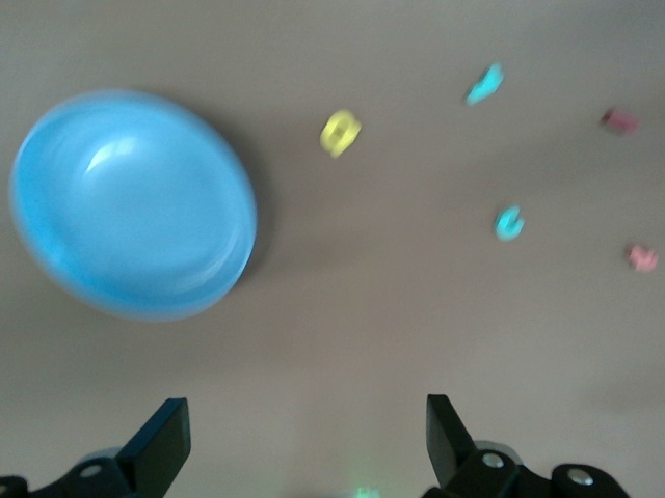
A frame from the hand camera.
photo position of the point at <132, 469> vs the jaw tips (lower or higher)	lower
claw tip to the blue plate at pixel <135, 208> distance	276 millimetres
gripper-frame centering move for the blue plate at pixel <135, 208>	left by 168 millimetres, up by 86 millimetres
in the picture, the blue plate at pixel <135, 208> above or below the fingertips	above
